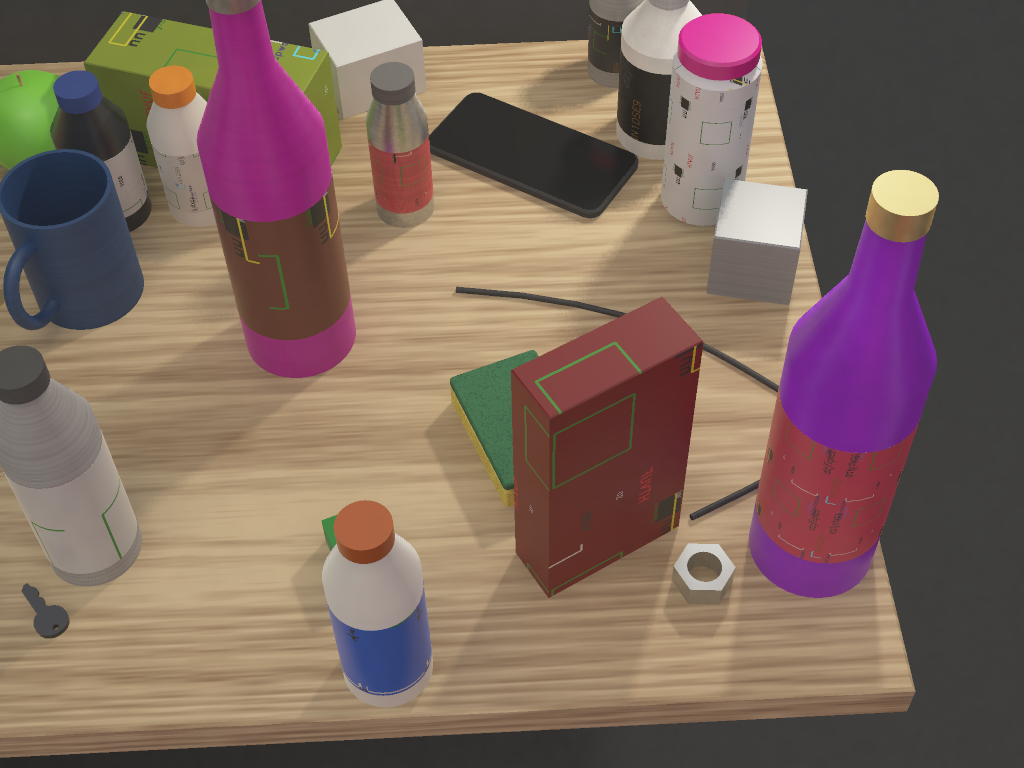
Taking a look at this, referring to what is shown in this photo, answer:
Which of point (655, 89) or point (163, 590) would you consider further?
point (655, 89)

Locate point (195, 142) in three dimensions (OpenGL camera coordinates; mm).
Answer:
(-221, 169, -1023)

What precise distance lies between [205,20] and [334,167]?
0.27 metres

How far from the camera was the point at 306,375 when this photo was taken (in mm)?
992

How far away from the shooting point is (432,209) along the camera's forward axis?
1.09 m

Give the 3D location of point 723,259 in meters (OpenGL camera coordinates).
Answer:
(0.145, 0.085, -1.003)

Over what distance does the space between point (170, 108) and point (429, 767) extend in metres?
1.00

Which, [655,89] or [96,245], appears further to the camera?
[655,89]

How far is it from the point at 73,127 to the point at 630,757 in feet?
3.53

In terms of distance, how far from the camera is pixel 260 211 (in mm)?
869

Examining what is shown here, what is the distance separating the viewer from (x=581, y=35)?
1327 millimetres

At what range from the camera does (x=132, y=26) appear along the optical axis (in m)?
1.08

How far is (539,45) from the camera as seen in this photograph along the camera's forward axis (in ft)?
3.96

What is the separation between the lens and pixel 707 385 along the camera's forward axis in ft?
3.23

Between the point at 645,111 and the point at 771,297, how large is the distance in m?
0.17

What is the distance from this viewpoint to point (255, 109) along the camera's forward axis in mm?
828
